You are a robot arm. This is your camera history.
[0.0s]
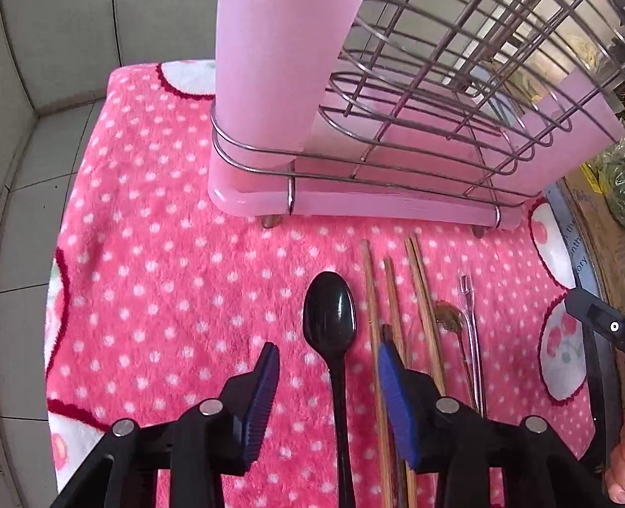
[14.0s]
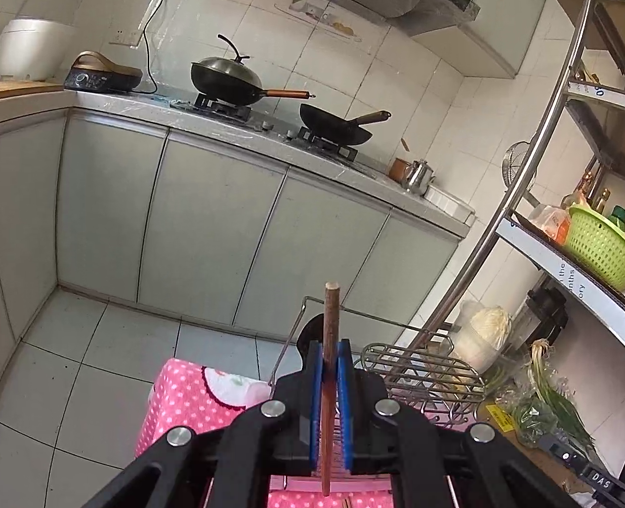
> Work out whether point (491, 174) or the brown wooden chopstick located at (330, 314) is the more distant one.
Point (491, 174)
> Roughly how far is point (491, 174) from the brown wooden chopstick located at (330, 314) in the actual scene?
51.7 inches
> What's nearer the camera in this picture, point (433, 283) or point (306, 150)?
Point (306, 150)
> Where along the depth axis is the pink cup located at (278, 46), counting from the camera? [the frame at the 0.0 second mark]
3.9 inches
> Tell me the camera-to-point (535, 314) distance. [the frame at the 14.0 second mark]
25.8 inches
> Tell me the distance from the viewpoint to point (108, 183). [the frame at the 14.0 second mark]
32.3 inches
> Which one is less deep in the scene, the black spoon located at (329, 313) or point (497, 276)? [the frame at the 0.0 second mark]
The black spoon located at (329, 313)
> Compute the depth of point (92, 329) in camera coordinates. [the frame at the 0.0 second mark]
5.9 inches
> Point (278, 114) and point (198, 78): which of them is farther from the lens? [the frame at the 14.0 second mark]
Point (278, 114)
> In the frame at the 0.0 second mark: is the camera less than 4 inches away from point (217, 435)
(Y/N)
Y
